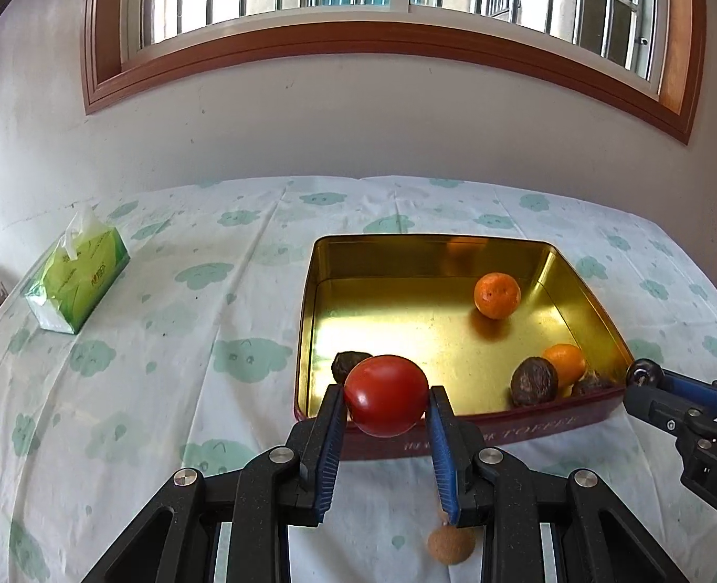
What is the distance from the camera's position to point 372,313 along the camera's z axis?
277 millimetres

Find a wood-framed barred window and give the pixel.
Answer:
(382, 1)

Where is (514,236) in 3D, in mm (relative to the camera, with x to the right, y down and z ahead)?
(204, -75, 386)

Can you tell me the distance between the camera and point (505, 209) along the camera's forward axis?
448 mm

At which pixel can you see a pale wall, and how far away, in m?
(329, 122), 0.570 m

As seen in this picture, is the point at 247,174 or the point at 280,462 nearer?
the point at 280,462

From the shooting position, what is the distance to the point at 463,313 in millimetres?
277

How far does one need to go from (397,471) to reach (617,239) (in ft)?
1.685

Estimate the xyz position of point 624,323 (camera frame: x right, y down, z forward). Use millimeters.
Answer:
(288, 31, 262)

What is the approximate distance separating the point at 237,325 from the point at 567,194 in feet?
2.370

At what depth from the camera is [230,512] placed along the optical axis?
62mm

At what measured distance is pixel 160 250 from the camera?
0.363m

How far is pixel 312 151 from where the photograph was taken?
1.992 feet

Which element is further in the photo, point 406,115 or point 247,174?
point 247,174

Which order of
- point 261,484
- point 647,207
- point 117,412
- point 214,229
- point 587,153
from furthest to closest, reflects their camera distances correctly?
1. point 647,207
2. point 587,153
3. point 214,229
4. point 117,412
5. point 261,484

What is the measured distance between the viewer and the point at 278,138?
59.3 cm

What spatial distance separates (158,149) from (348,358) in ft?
2.355

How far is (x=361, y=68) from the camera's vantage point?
501mm

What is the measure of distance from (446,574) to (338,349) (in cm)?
17.7
